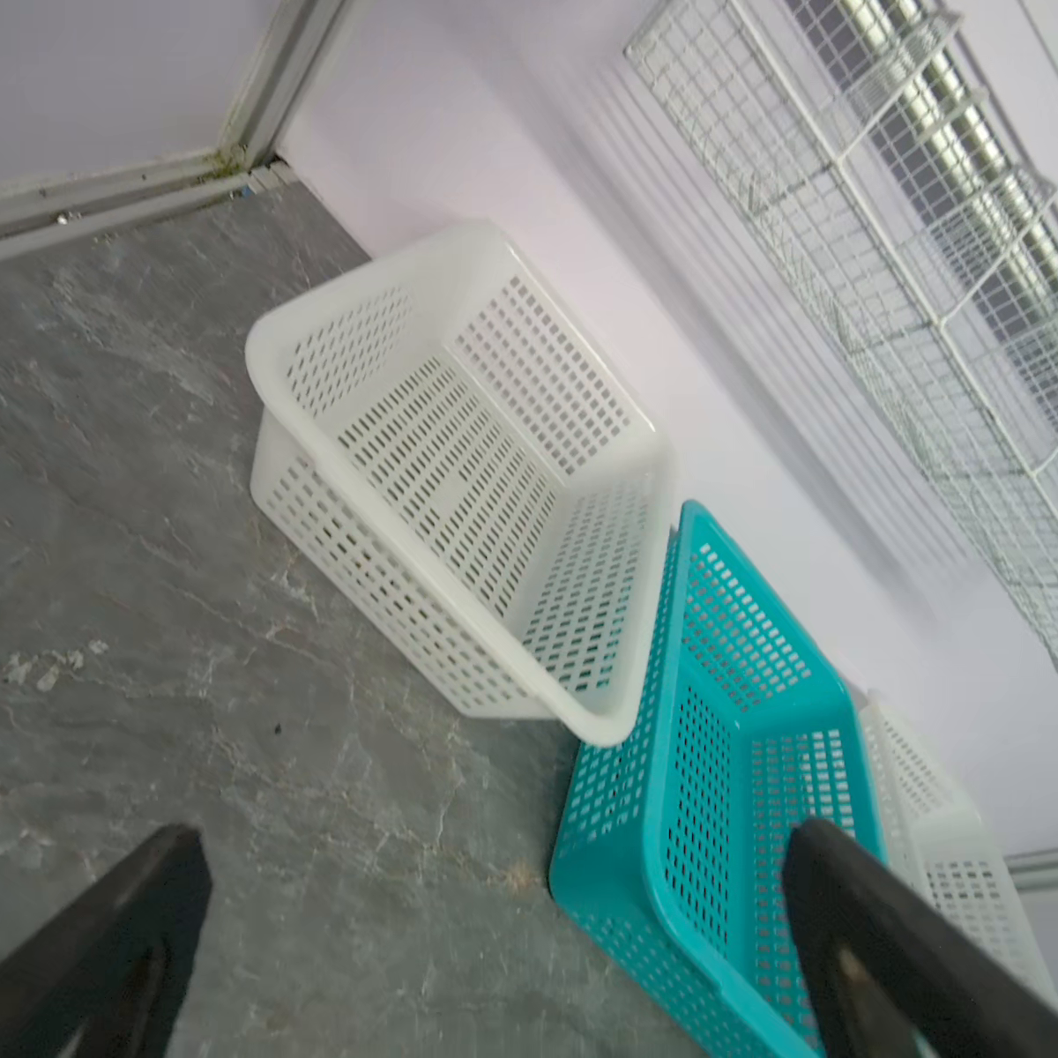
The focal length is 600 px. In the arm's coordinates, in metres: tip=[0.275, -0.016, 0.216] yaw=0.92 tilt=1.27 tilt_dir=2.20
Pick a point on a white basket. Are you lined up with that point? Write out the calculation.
White basket: at (463, 465)
Where the gripper would land if lowered straight down: (83, 974)
Error right in the picture: about 0.157 m
Error up in the picture: about 0.325 m
Picture right, in the arm's axes = (cos(yaw), sin(yaw)) = (cos(0.92), sin(0.92)) = (0.606, 0.796)
Picture up, in the arm's axes = (-sin(yaw), cos(yaw)) = (-0.796, 0.606)
Move = error right * picture right + error up * picture up = 0.157 * (0.606, 0.796) + 0.325 * (-0.796, 0.606) = (-0.164, 0.322) m
Goal = tip + move = (0.275, -0.016) + (-0.164, 0.322) = (0.111, 0.306) m
Distance to move = sqrt((-0.164)^2 + 0.322^2) = 0.361 m
Lined up (within 0.02 m)? 0.361 >= 0.02, so no
